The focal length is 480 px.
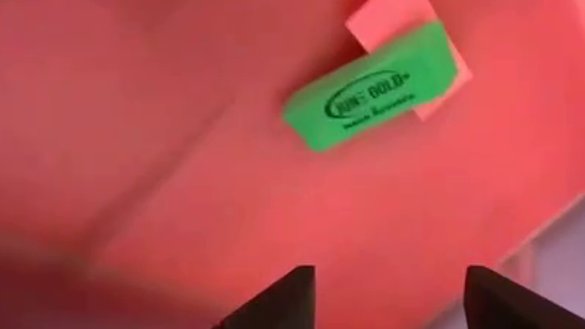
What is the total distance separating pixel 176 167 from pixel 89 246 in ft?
0.12

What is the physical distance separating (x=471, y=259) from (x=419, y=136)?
96mm

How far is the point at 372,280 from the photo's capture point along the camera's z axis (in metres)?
0.21

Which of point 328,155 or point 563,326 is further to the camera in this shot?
point 328,155

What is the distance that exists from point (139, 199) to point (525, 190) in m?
0.17

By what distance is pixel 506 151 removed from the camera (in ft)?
0.61

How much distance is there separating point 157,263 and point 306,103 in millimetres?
76

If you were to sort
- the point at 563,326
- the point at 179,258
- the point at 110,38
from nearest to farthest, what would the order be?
the point at 563,326 < the point at 110,38 < the point at 179,258

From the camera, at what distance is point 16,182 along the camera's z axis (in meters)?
0.13

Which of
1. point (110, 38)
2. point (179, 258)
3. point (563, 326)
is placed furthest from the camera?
point (179, 258)

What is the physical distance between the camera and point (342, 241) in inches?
7.40

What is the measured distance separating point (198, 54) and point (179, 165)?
0.03 m

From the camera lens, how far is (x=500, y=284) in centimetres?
8.8

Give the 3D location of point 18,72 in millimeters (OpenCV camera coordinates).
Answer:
(-60, -20, 116)

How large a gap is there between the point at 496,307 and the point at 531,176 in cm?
14.0

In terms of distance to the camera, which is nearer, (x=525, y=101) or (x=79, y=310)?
(x=79, y=310)

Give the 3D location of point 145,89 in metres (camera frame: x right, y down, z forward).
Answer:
(-0.036, -0.018, 0.127)

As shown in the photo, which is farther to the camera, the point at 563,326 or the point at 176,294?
the point at 176,294

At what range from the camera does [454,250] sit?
0.715ft

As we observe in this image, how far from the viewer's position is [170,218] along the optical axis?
0.15 metres

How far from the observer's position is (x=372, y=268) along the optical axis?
20.5cm

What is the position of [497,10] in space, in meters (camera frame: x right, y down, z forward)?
(0.064, -0.048, 0.144)

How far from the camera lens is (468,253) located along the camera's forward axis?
0.22m
